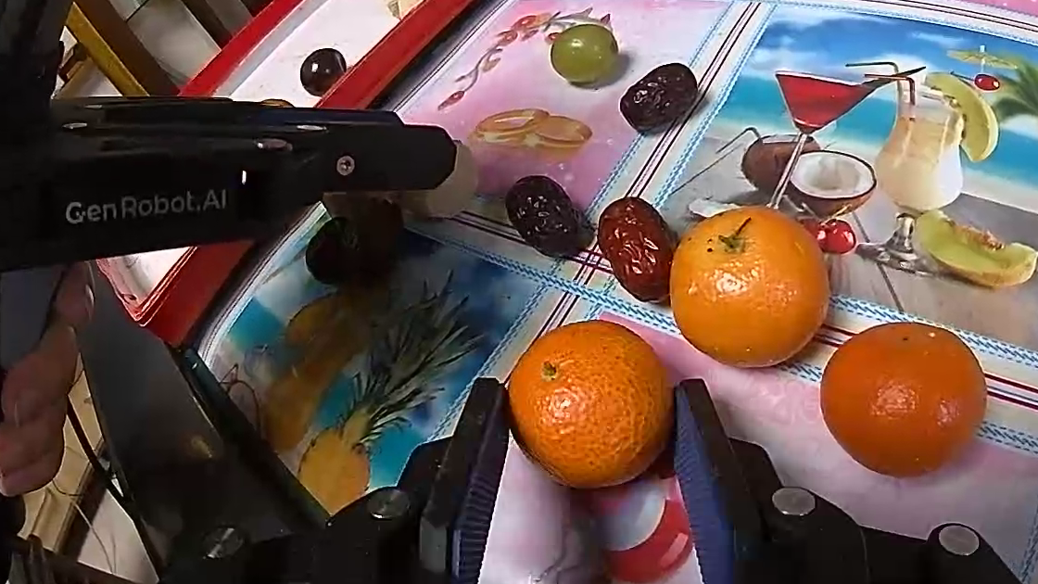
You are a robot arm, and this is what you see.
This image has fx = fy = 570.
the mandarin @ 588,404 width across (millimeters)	33
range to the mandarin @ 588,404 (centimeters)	10.6
